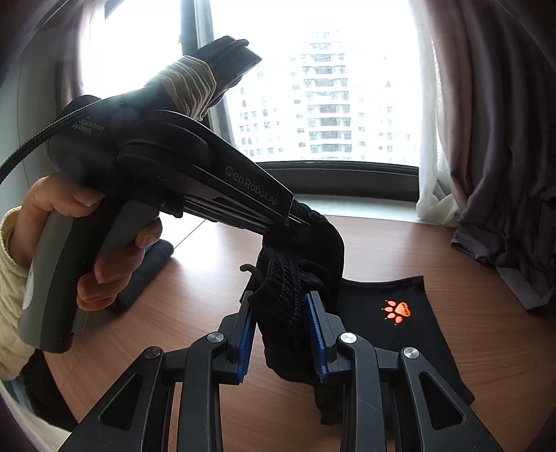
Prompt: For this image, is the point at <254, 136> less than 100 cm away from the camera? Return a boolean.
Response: true

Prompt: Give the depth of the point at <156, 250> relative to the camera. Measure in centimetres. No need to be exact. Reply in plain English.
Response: The camera sees the point at <156, 250> at a depth of 39 cm.

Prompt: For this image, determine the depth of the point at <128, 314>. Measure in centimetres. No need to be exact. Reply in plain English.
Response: Measured from the camera, the point at <128, 314> is 29 cm away.

